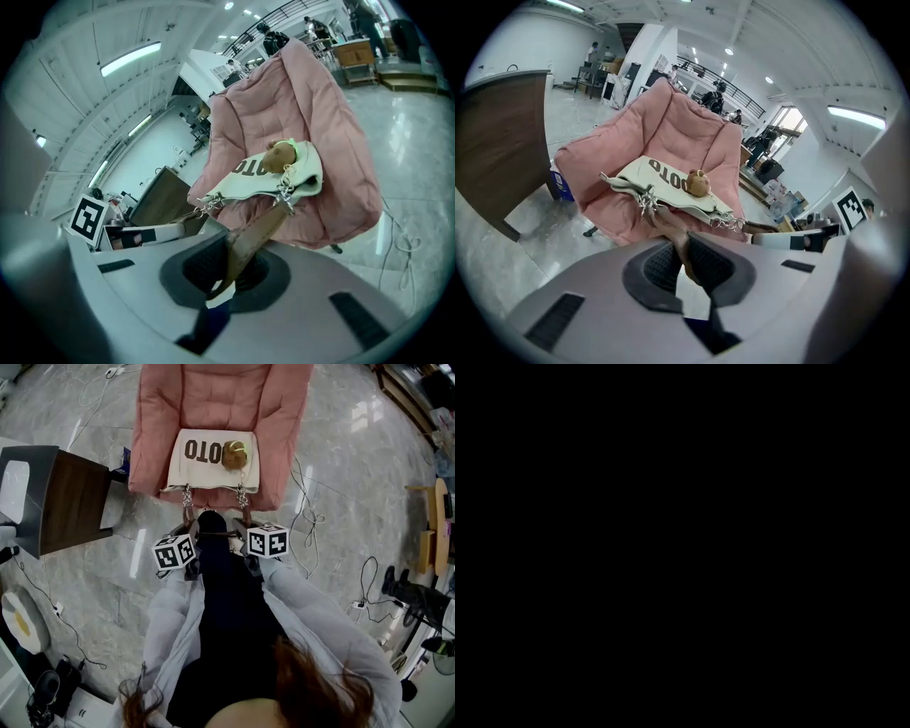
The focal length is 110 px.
(1) So how far away from us is the spot at (589,190) in this picture (millimeters)? A rough figure will do.
Solution: 232
(2) Please tell me the depth of the spot at (666,87) as seen from the camera. Answer in millimeters. A rough figure will do.
Solution: 497
(3) Is the spot at (605,194) at less than 550 mm from the camera? Return a boolean.
Solution: True
(4) How much larger is the depth of the spot at (760,179) than that of the spot at (618,229) (millimeters)? A rough figure will do.
Solution: 2915
(5) The spot at (708,155) — depth (millimeters)? A rough figure will do.
Solution: 620
(6) Where along the depth axis is the spot at (777,161), counting from the camera (millimeters)? A rough figure will do.
Solution: 3508
(7) What's the distance between the spot at (708,155) and the spot at (618,229) (millimeters)? A rough figure will do.
Solution: 574
(8) Taking depth into account, what's the distance between the spot at (777,161) and the spot at (760,179) (millimeters)? A rough figure will do.
Solution: 1500
